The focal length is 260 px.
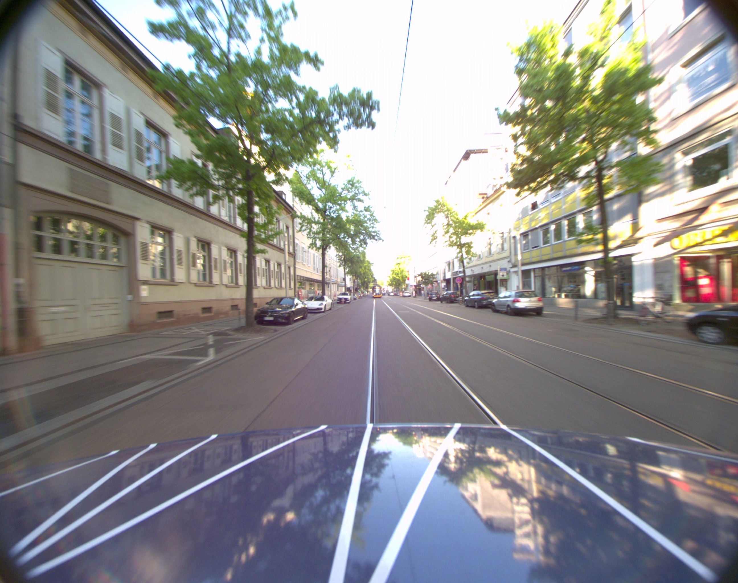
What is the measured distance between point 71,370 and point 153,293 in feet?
19.3

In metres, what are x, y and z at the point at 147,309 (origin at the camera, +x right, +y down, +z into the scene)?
(-9.22, 0.60, 10.74)

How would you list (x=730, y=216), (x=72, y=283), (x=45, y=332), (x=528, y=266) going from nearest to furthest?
(x=45, y=332) < (x=72, y=283) < (x=730, y=216) < (x=528, y=266)

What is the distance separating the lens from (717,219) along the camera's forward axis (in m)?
10.1

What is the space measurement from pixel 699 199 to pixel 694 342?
24.7ft

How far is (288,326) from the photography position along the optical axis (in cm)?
1351

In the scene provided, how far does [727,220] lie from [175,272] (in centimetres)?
2276

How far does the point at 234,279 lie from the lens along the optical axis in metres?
17.9

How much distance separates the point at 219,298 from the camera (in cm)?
1577

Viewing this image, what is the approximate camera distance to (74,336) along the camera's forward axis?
8454 millimetres

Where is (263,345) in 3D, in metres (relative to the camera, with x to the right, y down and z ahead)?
(-3.71, 1.76, 8.99)

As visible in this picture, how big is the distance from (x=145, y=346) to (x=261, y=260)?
46.3 ft

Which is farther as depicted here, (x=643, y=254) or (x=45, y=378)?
(x=643, y=254)

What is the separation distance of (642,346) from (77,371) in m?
14.3

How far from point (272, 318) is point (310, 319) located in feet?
14.4

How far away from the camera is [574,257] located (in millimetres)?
17169

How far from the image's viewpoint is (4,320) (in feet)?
21.6

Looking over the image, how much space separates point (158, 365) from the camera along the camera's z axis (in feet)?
21.6

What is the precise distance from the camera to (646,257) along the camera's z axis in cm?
1286

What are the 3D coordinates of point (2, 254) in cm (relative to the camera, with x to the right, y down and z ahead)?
(-935, -100, 659)

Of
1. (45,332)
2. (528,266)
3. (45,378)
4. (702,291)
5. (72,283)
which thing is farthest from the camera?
(528,266)

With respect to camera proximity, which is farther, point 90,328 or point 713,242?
point 713,242

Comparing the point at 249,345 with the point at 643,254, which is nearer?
the point at 249,345
